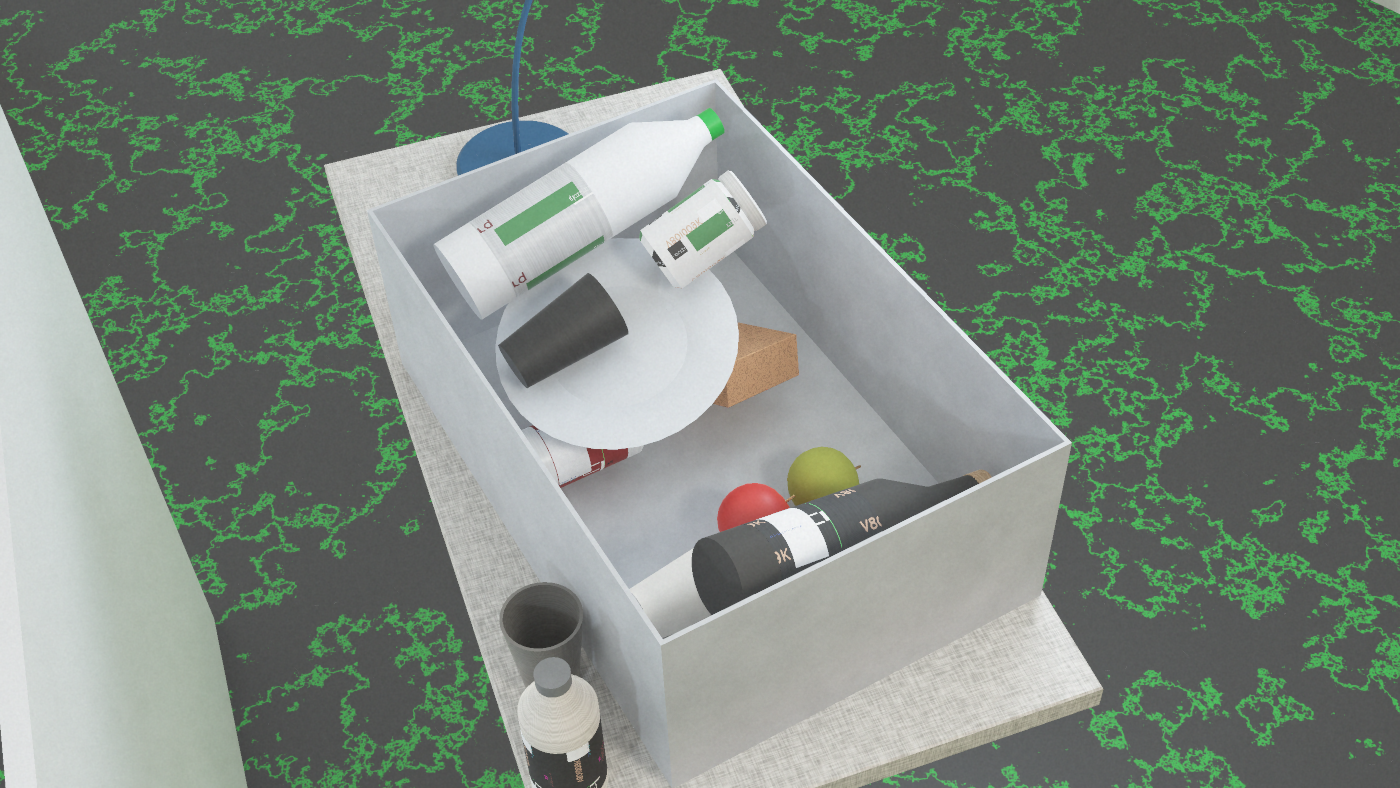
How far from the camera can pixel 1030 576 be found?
5.112 ft

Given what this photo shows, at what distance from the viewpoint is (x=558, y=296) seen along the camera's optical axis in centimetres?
164.4

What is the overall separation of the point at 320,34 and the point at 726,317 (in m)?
2.236

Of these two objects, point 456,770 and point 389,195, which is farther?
point 456,770

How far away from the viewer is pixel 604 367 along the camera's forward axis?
1666 mm

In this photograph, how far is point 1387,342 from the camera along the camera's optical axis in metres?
2.914

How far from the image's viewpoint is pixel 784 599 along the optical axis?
1.357 m

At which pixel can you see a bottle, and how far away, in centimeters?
(808, 535), 141.5 centimeters

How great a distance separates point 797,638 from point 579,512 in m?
0.345

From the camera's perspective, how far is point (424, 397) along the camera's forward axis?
5.864 ft

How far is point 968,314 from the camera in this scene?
2990 millimetres

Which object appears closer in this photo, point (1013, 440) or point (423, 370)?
point (1013, 440)

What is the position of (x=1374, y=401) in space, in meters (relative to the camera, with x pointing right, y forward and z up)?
(1.130, 2.823, -0.013)

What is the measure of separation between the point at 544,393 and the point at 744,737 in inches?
15.65

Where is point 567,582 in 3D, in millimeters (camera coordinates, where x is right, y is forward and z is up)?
(-119, 1517, -170)

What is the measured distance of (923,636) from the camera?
152.5cm

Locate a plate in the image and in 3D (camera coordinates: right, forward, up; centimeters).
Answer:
(636, 367), at (-6.3, 166.4, 2.6)

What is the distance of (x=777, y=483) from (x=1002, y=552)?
10.94 inches

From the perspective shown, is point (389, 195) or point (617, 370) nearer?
point (617, 370)
